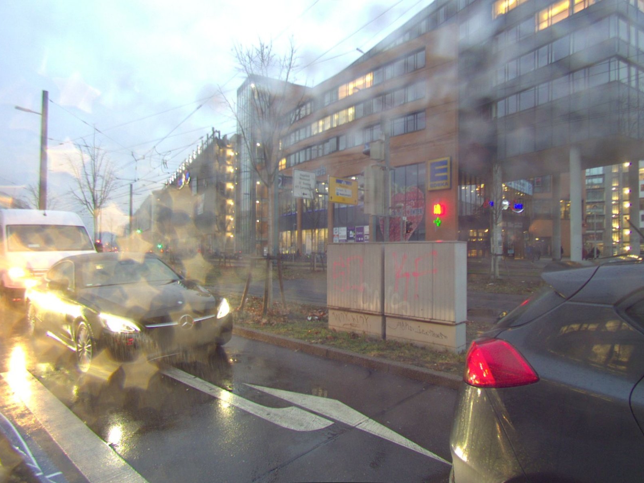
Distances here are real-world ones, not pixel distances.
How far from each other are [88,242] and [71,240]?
1.10m

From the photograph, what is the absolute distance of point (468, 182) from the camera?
4956cm

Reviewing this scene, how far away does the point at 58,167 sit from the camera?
2117 centimetres

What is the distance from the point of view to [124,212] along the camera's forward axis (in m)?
49.5

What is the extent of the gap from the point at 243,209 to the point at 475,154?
40.7 m

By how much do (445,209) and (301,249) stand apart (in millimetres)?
24550

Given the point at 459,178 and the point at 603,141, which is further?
the point at 459,178

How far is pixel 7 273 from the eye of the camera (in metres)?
9.32

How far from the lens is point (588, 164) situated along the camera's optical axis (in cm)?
3863

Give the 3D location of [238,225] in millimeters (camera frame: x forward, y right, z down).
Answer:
(70498, -14461, -2710)

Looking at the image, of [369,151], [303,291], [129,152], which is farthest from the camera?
[129,152]

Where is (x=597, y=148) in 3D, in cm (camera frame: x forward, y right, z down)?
(3274, 2313, -760)

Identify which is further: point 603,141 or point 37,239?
point 603,141

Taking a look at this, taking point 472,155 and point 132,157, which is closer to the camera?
point 132,157

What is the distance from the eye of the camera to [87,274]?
21.2ft

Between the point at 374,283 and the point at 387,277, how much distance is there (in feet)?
0.88

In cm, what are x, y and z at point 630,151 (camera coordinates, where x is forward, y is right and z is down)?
(3332, 2649, -754)

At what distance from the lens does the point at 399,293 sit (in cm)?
577

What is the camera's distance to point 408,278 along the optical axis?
224 inches

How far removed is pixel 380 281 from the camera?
6.01 meters

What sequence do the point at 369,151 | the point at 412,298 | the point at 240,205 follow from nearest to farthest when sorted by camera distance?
the point at 412,298, the point at 369,151, the point at 240,205

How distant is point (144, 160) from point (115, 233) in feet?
124

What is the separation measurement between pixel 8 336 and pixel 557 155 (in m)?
39.7
